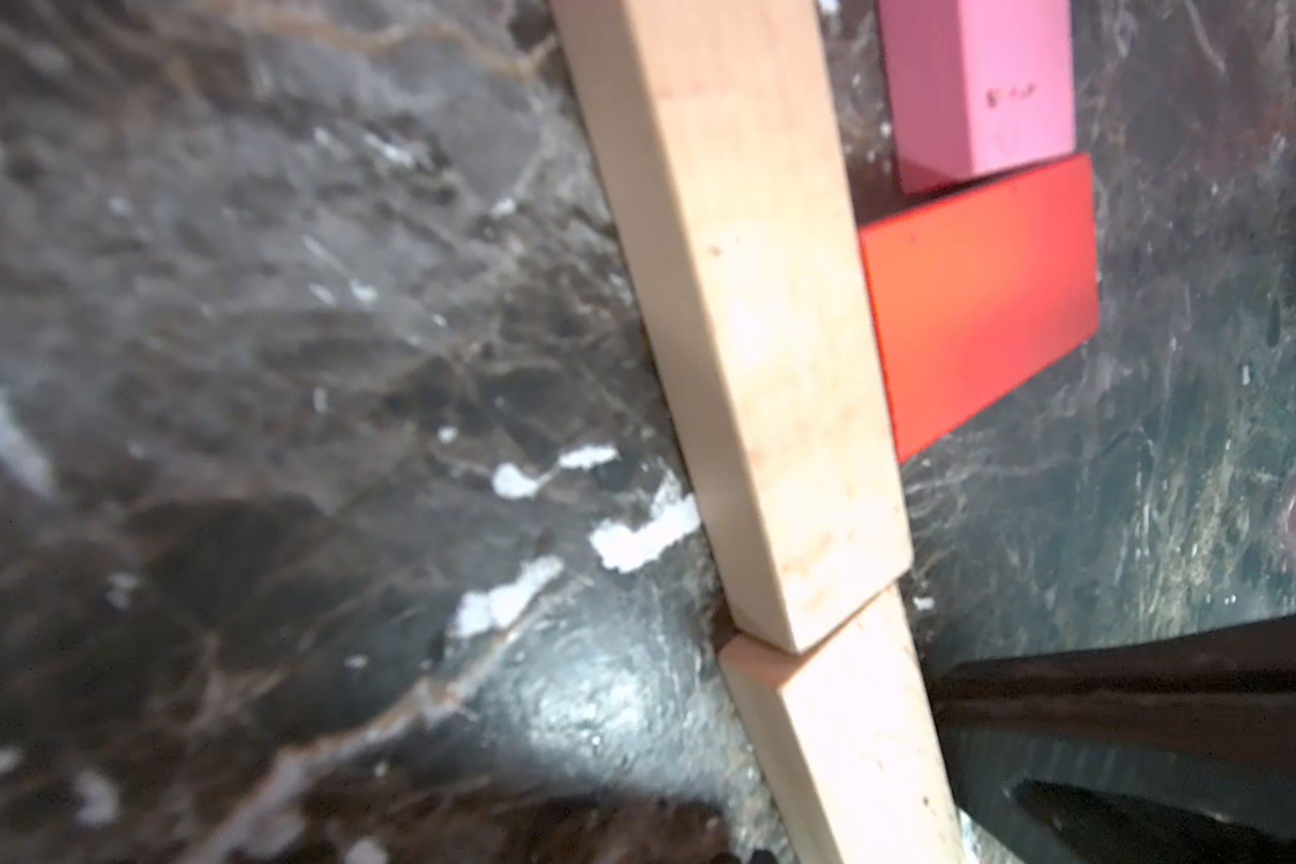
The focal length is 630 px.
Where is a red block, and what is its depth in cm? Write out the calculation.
Position in the image: (985, 283)
Endpoints: (956, 194), (1018, 386)
Span in pixels = √((1018 − 956)² + (386 − 194)²) = 202 px
Physical span ≈ 3.0 cm
Distance from the camera = focal length × physical span ÷ span in pixels = 630 × 3.0 ÷ 202 = 9.4 cm
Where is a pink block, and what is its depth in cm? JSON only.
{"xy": [978, 61], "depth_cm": 8.8}
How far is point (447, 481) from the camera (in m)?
0.07
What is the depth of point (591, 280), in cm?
7.3
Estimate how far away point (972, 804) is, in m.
0.11
